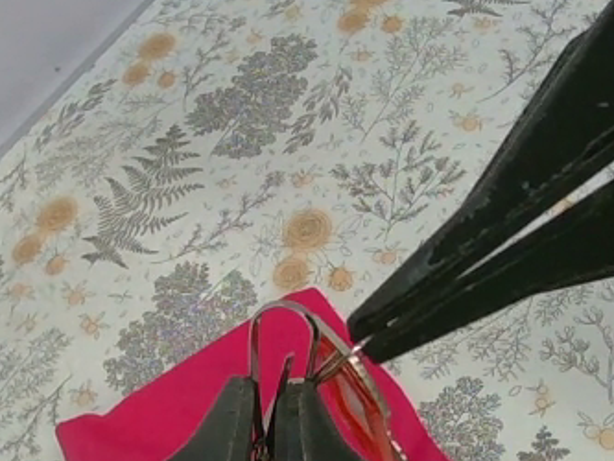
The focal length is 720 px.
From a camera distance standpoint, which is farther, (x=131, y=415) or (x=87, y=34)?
(x=87, y=34)

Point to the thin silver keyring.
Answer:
(281, 316)

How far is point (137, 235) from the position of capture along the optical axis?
0.60m

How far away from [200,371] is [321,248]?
0.443 feet

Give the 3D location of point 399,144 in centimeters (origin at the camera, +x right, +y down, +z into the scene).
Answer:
(7.4, -6.8, 59.6)

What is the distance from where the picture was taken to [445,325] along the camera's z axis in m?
0.12

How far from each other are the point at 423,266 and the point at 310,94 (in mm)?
549

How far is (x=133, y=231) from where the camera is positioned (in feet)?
1.99

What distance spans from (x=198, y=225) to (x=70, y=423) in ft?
0.64

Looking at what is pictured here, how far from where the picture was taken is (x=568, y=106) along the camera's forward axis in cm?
10.0

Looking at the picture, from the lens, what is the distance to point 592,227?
0.10 m

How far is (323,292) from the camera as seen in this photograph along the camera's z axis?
0.53m

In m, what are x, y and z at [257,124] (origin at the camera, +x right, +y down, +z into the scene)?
(-0.045, -0.092, 0.648)

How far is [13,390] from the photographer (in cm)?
54.1

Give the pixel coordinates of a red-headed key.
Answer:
(384,417)

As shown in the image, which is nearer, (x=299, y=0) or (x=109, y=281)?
(x=109, y=281)

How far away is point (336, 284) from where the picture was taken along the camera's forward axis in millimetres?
530

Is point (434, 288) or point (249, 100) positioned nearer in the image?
point (434, 288)
